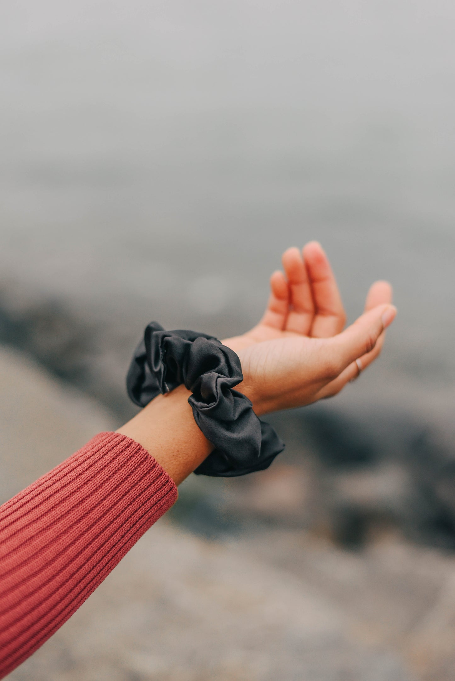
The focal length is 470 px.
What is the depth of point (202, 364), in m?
0.280
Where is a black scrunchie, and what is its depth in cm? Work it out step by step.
Pixel: (205, 398)
Opposite edges: (145, 329), (267, 467)
Span in the image = sqrt((267 - 145)^2 + (467 - 329)^2) = 184 px
Physical span ≈ 11.0 cm
Distance = focal length * physical span / span in the image = 470 * 11.0 / 184 = 28.1 cm
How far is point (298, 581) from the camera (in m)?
0.365
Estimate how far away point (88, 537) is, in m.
0.240
